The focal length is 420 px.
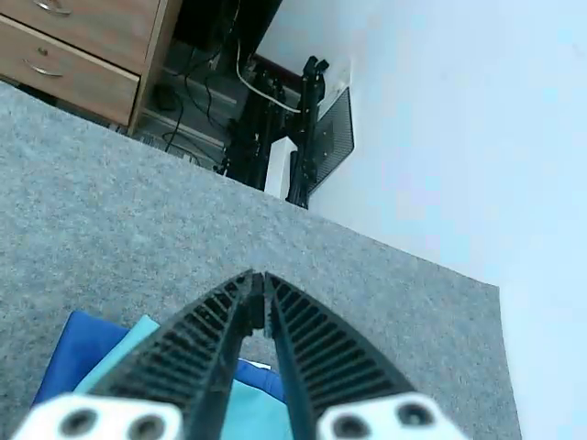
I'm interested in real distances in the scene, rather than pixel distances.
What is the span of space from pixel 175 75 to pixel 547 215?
1241mm

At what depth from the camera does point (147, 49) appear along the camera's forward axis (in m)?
1.01

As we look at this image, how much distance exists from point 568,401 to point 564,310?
0.09 m

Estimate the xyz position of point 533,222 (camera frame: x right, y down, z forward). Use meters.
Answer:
(0.304, 0.008, 0.521)

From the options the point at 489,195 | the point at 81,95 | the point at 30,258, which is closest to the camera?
the point at 30,258

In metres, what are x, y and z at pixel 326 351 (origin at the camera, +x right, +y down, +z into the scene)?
(0.009, 0.031, 0.094)

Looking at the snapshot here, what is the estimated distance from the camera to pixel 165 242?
0.40 meters

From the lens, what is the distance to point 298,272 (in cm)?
42.9

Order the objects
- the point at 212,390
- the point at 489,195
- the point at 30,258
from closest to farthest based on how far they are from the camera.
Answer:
the point at 212,390
the point at 30,258
the point at 489,195

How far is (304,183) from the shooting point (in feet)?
3.56

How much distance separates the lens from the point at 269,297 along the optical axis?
0.12 m

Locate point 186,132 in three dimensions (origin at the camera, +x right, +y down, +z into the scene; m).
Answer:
(-0.320, -0.260, 1.306)

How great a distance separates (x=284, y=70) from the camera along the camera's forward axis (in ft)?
4.71

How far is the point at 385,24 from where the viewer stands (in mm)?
1108

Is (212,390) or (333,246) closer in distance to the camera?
(212,390)

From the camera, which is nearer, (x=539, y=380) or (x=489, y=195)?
(x=539, y=380)

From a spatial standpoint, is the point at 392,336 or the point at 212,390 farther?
the point at 392,336

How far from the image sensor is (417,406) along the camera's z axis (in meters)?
0.08

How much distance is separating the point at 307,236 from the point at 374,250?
0.268 ft

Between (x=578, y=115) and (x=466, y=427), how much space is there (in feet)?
1.29

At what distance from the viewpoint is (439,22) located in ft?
2.86

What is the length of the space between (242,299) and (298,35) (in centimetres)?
138.3

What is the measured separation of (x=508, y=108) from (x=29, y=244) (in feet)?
2.08
